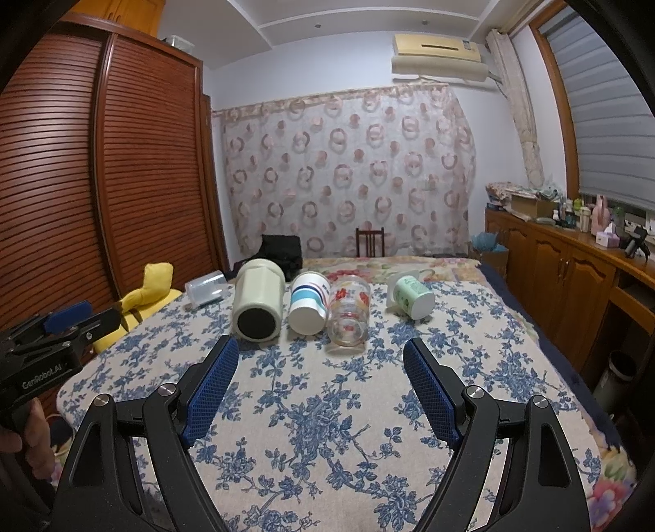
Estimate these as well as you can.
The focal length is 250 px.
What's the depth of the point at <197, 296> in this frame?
around 47 cm
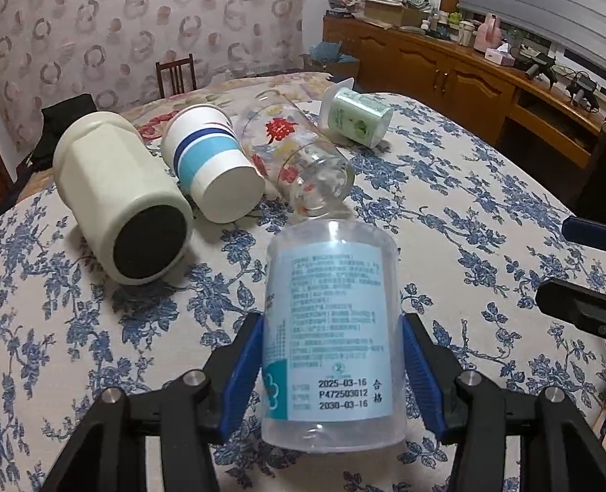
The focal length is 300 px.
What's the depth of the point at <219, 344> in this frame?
around 16 cm
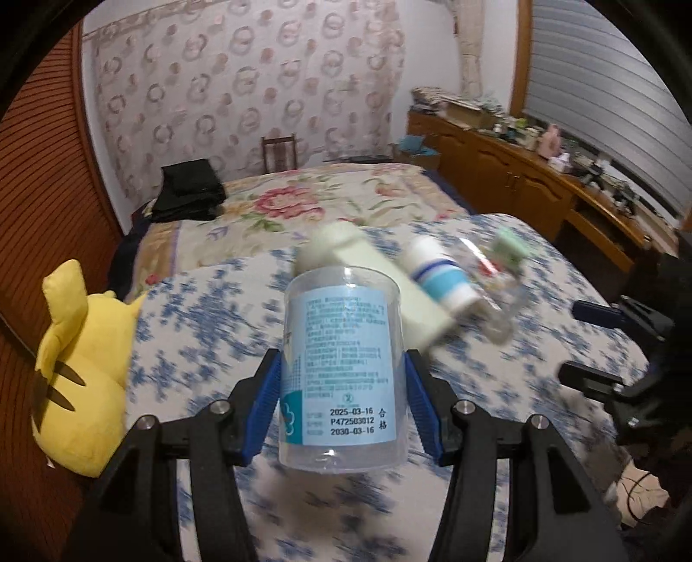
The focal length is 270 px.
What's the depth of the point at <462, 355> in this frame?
around 24 cm
